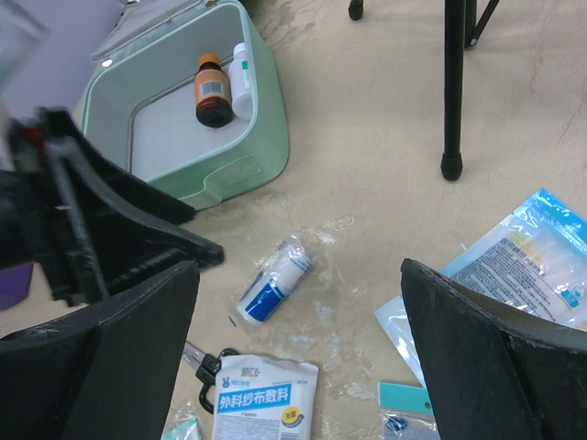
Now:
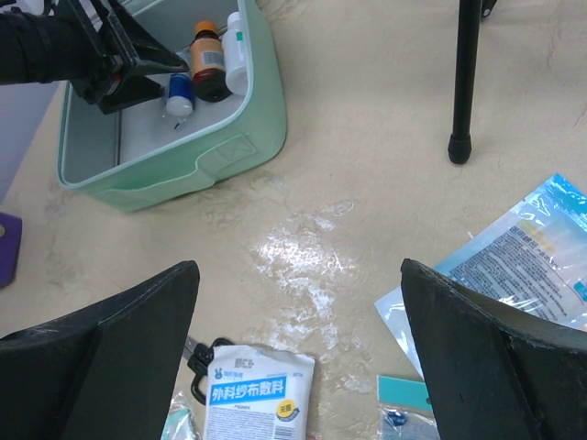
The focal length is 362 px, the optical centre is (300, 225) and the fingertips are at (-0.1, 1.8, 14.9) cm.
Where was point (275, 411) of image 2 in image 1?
[280, 418]
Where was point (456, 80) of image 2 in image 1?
[445, 103]
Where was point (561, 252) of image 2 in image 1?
[549, 261]
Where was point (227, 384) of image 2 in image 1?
[234, 392]
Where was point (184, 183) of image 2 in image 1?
[193, 201]
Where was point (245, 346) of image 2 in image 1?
[251, 356]
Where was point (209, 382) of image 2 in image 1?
[217, 391]
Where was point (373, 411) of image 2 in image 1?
[375, 416]
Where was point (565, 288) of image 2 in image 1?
[553, 295]
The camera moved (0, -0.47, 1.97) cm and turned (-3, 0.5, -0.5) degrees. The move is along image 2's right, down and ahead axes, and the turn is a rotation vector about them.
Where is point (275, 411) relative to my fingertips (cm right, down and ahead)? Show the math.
In image 1: (280, 418)
Lens distortion: small
Corrected for the turn = (280, 418) rotated by (3, -0.5, 0.5) degrees = (276, 394)
Disparity in y = 394 - 411 = -17 px
Pixels from centre = 394 - 225 = 169 px
Depth = (focal length × move down - pixels from centre × move ahead) / disparity = (362 × (-0.47) - 169 × 1.97) / (-17) = (-170.14 - 332.93) / (-17) = -503.07 / (-17) = 29.6 cm
Right of the camera = (x - centre x) × depth / focal length = (275 - 300) × 29.6 / 362 = -2.0 cm
Down from the camera = (y - centre y) × depth / focal length = (411 - 225) × 29.6 / 362 = 15.2 cm
Offset = (right, down, depth) - fingertips = (-2.0, 15.2, 29.6) - (-0.1, 1.8, 14.9) = (-1.9, 13.4, 14.7) cm
Between the fingers? no
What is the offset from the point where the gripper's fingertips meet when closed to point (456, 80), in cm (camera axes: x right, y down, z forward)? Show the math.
In image 1: (445, 103)
Lens distortion: small
Corrected for the turn = (445, 103) rotated by (3, -0.5, 0.5) degrees = (445, 83)
Disparity in x = 445 - 456 = -11 px
Pixels from centre = 445 - 300 = 145 px
Depth = (focal length × move right - pixels from centre × move ahead) / disparity = (362 × 0 - 145 × 1.97) / (-11) = (0 - 285.65) / (-11) = -285.65 / (-11) = 26.0 cm
Right of the camera ≈ 11.3 cm
Down from the camera ≈ -10.6 cm
Offset = (right, down, depth) - fingertips = (11.3, -10.6, 26.0) - (-0.1, 1.8, 14.9) = (11.4, -12.4, 11.1) cm
Between the fingers? no
